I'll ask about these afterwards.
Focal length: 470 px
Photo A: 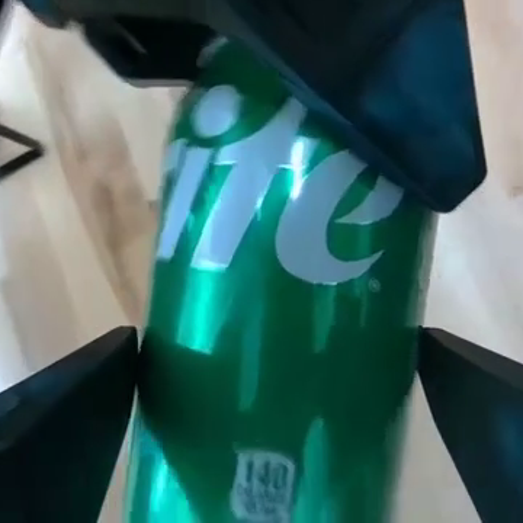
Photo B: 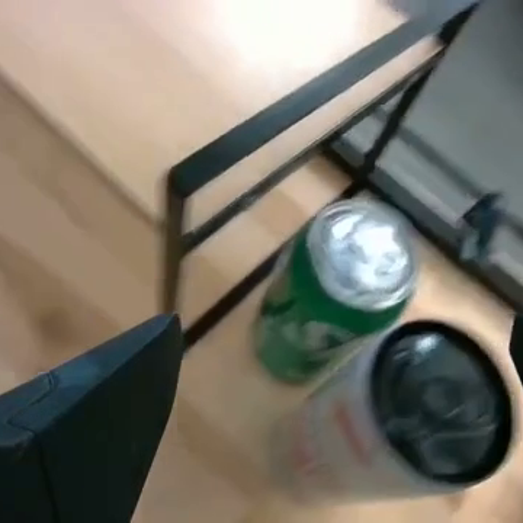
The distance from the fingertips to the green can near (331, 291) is 8.9 centimeters.
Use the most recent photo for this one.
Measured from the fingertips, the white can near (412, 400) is 5.1 centimeters away.
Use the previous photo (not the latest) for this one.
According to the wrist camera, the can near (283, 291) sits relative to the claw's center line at 2.4 centimeters up.
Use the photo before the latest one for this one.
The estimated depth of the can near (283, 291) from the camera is 7.9 centimeters.
